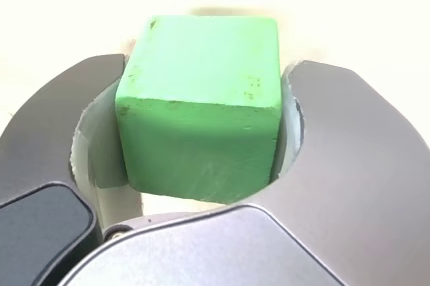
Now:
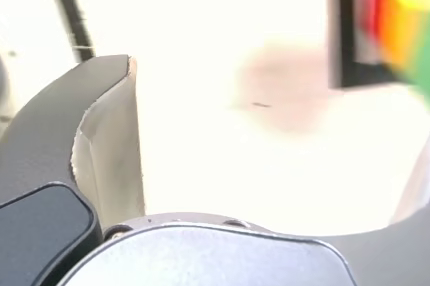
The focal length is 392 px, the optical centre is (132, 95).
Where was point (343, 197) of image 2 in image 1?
out of view
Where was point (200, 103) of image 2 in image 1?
out of view
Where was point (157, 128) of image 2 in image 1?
out of view
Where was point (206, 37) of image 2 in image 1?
out of view
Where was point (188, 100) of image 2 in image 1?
out of view
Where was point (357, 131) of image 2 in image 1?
out of view
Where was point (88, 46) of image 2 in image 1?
out of view
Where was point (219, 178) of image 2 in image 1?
out of view
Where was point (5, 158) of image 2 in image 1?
on the gripper
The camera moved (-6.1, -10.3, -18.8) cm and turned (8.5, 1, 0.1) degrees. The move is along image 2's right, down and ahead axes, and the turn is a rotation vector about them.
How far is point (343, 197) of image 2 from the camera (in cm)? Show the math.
Same point in image 1: out of view, so can't triangulate
Depth by eye ≈ 32.2 cm
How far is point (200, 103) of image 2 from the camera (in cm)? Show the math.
Same point in image 1: out of view, so can't triangulate
Depth by eye ≈ 31.1 cm
